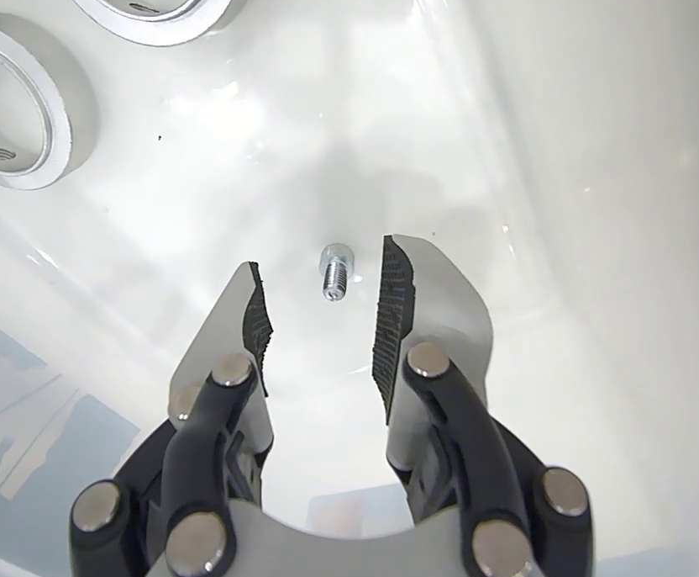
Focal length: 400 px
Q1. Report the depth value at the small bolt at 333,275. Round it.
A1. 15 cm

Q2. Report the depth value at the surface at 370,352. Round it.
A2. 18 cm

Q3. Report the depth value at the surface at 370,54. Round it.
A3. 11 cm

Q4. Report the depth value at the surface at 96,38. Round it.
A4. 11 cm

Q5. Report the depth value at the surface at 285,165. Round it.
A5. 13 cm

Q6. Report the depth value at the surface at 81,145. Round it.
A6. 12 cm

